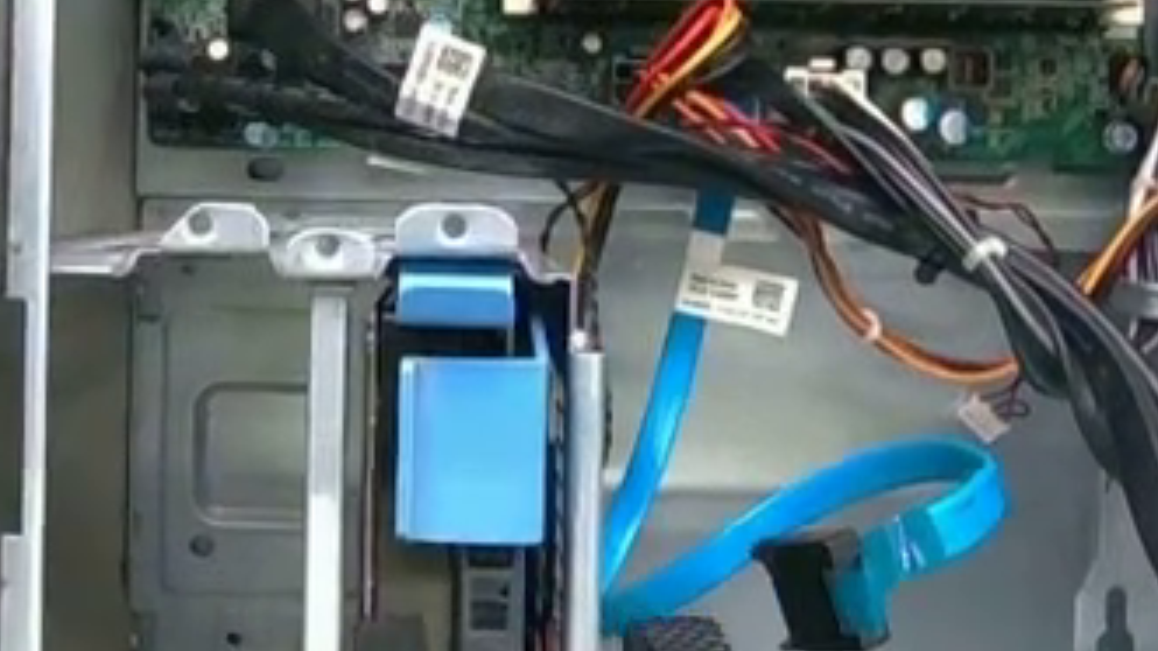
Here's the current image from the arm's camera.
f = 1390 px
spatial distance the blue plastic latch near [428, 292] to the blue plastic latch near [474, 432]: 2.2 centimeters
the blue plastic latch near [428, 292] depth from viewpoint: 19.3 centimeters
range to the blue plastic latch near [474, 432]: 19.8 centimeters
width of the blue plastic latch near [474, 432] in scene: 2.1 centimeters
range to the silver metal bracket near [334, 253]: 20.0 centimeters
